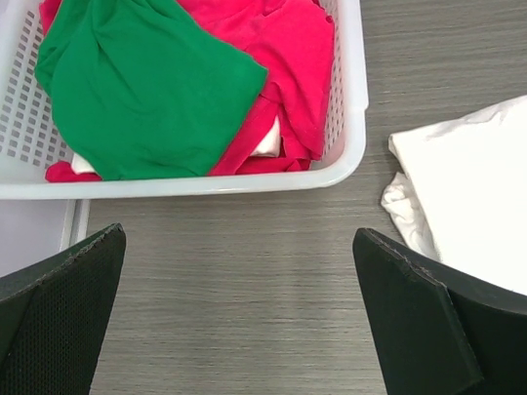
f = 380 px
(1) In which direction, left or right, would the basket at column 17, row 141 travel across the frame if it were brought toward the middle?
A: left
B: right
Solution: B
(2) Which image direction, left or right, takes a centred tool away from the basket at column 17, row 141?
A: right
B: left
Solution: A
